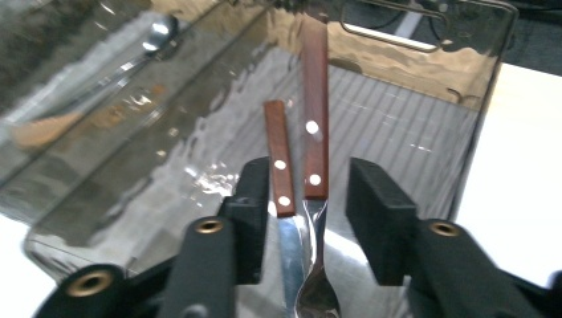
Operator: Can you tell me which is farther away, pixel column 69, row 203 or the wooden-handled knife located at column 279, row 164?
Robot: That's the wooden-handled knife located at column 279, row 164.
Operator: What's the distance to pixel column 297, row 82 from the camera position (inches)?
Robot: Estimated at 10.5 in.
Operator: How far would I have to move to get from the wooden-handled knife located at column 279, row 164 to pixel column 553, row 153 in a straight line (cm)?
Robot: It comes to 19.4 cm.
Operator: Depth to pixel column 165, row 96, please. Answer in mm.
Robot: I'd say 206 mm.
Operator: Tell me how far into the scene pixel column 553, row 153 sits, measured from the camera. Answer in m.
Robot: 0.202 m.
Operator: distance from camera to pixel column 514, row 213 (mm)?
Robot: Roughly 182 mm.
